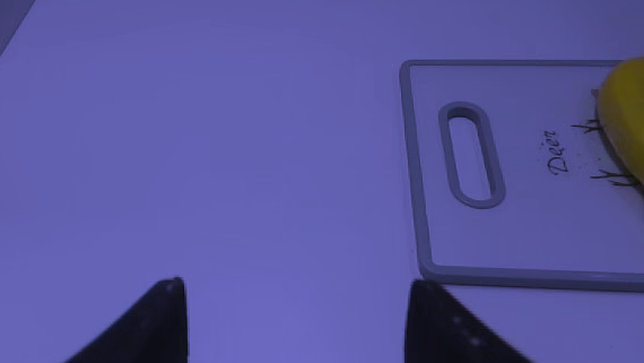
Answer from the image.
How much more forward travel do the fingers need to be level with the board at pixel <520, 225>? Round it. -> 25 cm ahead.
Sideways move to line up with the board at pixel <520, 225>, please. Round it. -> About 16 cm to the right.
